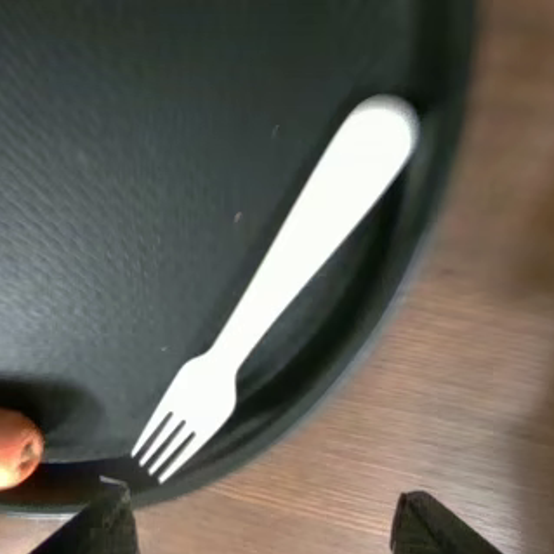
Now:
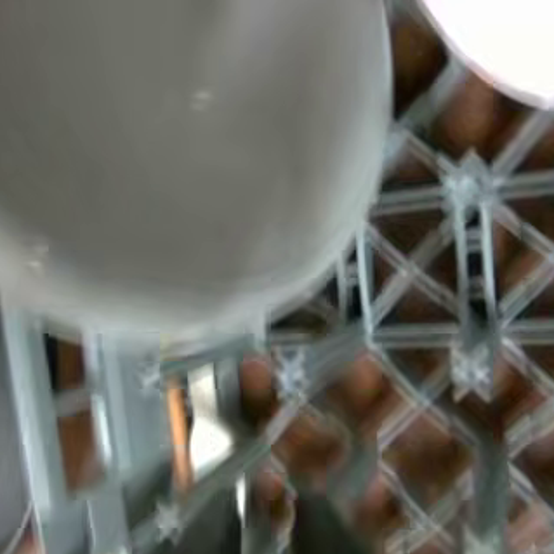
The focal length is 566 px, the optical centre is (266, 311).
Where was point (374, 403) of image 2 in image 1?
out of view
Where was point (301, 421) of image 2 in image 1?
out of view
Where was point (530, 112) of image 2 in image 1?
out of view
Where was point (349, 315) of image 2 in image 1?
out of view
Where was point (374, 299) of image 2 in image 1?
out of view
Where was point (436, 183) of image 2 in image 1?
out of view
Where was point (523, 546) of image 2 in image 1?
out of view
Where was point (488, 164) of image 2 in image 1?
out of view
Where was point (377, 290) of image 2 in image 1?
out of view
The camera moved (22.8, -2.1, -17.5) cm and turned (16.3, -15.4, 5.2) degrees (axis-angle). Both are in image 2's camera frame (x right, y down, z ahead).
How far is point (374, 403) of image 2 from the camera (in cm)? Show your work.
Same point in image 1: out of view, so can't triangulate
Estimated depth ≈ 26.1 cm
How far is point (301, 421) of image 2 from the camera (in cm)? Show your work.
Same point in image 1: out of view, so can't triangulate
Estimated depth ≈ 27.7 cm
